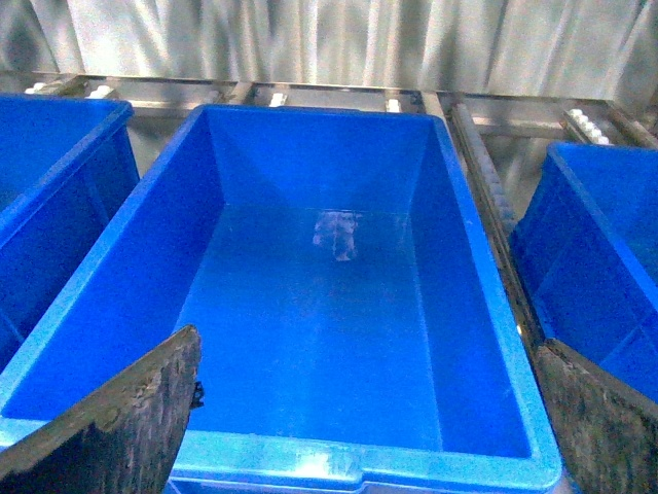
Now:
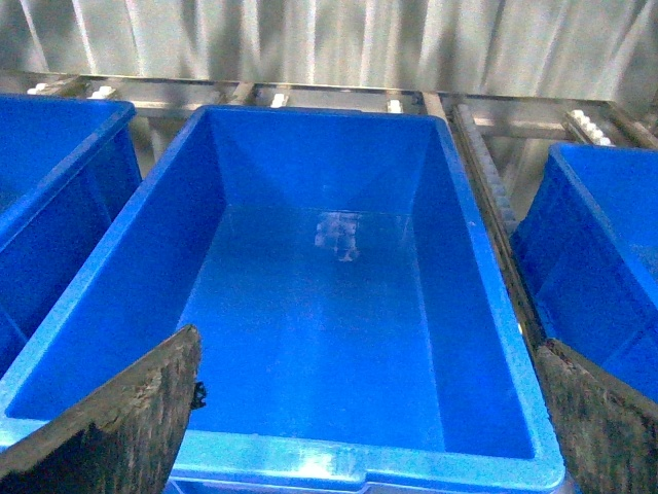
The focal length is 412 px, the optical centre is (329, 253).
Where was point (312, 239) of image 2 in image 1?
[310, 238]
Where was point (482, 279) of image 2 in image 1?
[480, 278]
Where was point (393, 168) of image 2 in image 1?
[391, 167]
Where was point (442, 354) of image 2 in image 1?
[440, 353]
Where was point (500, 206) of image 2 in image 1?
[498, 205]
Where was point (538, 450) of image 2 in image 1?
[535, 449]
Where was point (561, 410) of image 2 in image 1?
on the gripper
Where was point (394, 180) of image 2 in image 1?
[392, 180]
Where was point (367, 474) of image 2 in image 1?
[364, 474]
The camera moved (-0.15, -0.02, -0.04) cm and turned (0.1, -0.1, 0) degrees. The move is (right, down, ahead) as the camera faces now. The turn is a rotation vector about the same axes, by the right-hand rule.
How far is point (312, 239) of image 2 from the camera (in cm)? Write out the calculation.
Match in image 1: (310, 238)
Lens distortion: small
With the camera's turn undone = (310, 238) rotated by (-0.1, 0.1, 0) degrees = (311, 239)
Shift in x = 311 - 312 = -1 px, too small to triangulate
Estimated depth: about 63.6 cm
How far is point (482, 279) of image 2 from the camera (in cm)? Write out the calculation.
Match in image 1: (480, 278)
Lens distortion: small
With the camera's turn undone = (480, 278) rotated by (-0.1, 0.1, 0) degrees = (481, 279)
Shift in x = 481 - 482 = -1 px, too small to triangulate
Estimated depth: about 34.9 cm
